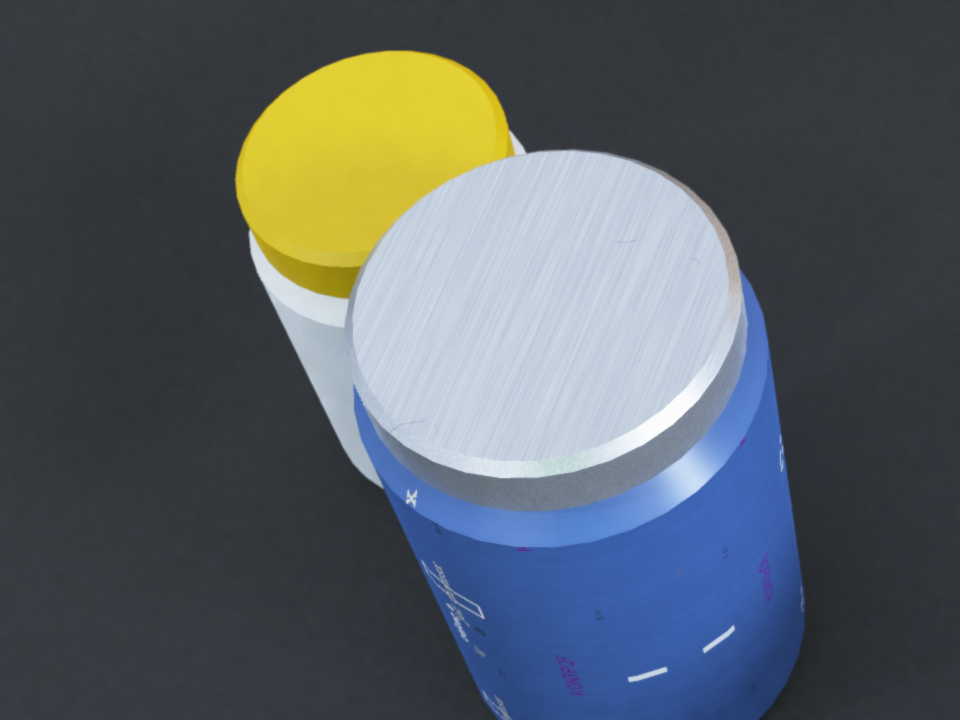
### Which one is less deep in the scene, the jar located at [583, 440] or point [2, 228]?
Closer: the jar located at [583, 440]

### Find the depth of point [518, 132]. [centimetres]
Roughly 52.7 centimetres.

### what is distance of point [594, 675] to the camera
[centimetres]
Somewhere near 37.2 centimetres.

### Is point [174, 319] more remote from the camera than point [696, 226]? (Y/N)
Y

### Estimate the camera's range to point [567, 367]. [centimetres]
Its depth is about 32.7 centimetres.

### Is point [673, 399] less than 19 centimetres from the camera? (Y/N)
N

